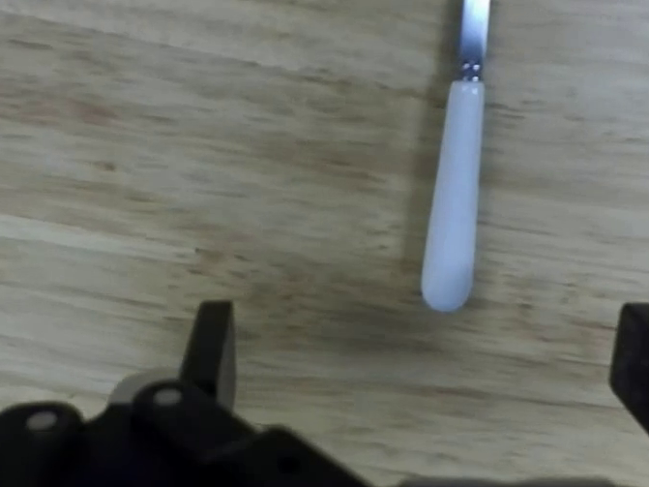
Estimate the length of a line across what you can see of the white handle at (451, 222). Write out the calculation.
Physical span ≈ 6.0 cm
Edge pixels: (444, 311), (463, 81)
Apparent span = √((463 − 444)² + (311 − 81)²) = 231 px
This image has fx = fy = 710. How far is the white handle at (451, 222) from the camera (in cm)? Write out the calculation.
Depth = focal length × physical span / apparent span = 710 × 6.0 / 231 = 18.4 cm
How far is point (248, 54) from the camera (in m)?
0.176
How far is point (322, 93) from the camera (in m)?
0.179
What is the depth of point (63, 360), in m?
0.202
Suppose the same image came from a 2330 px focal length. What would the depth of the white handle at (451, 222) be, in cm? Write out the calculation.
Depth = focal length × physical span / apparent span = 2330 × 6.0 / 231 = 60.5 cm
